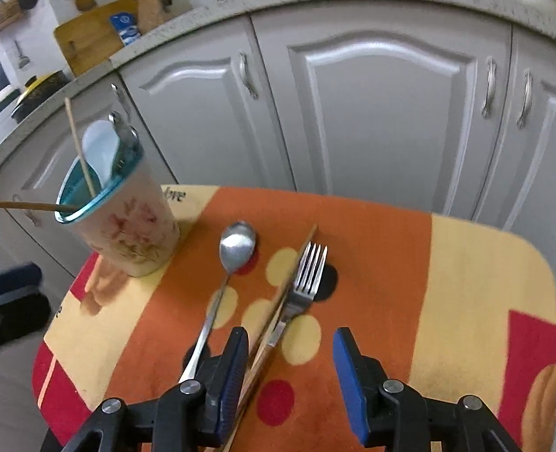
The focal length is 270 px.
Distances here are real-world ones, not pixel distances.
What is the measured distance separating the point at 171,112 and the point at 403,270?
69.1cm

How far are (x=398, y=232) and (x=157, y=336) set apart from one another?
254 millimetres

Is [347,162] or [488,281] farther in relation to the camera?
[347,162]

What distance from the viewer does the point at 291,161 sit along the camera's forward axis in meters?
0.642

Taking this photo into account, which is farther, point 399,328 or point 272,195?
point 272,195

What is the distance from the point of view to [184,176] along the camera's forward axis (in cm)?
86.9

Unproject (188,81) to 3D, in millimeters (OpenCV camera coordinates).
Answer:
(-213, -353, 559)

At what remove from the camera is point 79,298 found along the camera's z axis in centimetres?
29.2

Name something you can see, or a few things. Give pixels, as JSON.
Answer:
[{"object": "wooden cutting board", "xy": [93, 38]}]

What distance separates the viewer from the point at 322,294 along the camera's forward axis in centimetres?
22.0

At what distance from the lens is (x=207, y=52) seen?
1.580 feet

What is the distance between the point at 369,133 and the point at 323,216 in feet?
1.002

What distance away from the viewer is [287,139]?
23.55 inches

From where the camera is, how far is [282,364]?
186mm

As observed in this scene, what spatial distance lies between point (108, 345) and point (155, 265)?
106 mm

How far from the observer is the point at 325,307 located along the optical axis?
0.211 m

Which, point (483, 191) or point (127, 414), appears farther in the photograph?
point (483, 191)

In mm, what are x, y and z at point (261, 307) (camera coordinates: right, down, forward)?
(-14, 69, 225)
